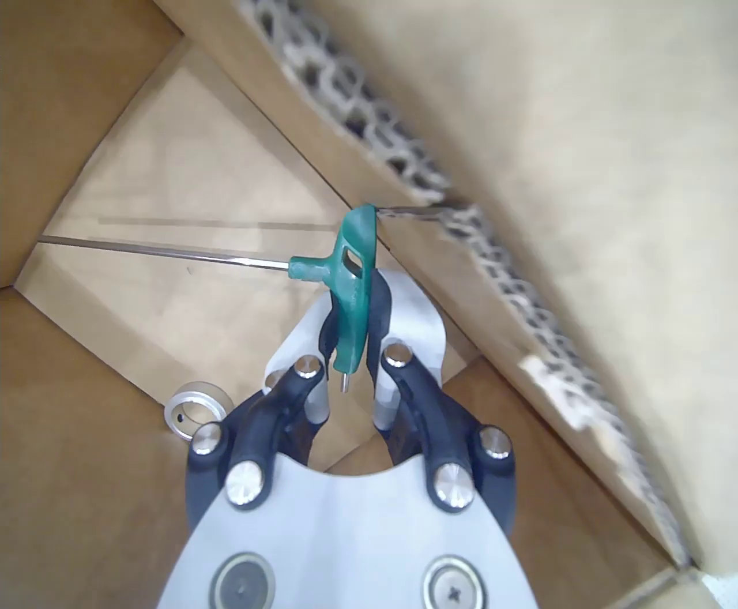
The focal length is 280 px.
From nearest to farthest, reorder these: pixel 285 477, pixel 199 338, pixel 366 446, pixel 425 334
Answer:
pixel 285 477
pixel 425 334
pixel 199 338
pixel 366 446

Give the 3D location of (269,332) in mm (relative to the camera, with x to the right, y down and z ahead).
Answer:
(-63, 27, 199)

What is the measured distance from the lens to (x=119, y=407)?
0.188 meters

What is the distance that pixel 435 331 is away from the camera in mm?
94

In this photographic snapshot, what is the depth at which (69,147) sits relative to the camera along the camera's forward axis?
5.48 inches

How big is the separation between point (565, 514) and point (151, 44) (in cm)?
30.9

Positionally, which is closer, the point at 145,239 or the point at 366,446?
the point at 145,239

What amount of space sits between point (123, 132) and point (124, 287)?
0.323 ft

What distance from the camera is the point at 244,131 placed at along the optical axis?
159mm

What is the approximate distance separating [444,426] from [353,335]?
0.067 meters

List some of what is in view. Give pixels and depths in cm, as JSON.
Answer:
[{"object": "T-handle hex key", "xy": [354, 270], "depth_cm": 12.0}]

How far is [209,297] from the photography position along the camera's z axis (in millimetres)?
189

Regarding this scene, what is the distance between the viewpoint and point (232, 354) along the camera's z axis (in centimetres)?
20.3

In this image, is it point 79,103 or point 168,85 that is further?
point 168,85

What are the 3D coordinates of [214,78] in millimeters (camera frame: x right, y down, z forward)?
(-81, -124, 150)

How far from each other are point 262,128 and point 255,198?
41 mm

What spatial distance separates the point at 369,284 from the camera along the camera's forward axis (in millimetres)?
121

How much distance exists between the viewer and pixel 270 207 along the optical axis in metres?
0.173
